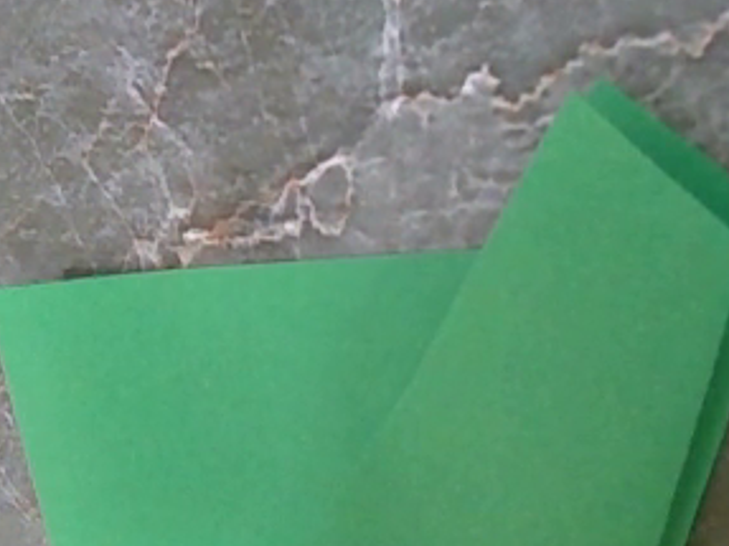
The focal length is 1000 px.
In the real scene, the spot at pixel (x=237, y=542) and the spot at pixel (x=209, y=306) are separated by 2.2cm, point to point.
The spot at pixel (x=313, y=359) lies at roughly 8.4cm from the camera.
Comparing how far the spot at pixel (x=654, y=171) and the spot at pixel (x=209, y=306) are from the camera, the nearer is the spot at pixel (x=654, y=171).
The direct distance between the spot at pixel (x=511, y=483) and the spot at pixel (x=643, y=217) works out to 2.2cm.
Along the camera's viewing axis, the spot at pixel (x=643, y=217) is 6.6cm out.
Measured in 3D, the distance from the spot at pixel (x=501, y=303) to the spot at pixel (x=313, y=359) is 1.9cm.
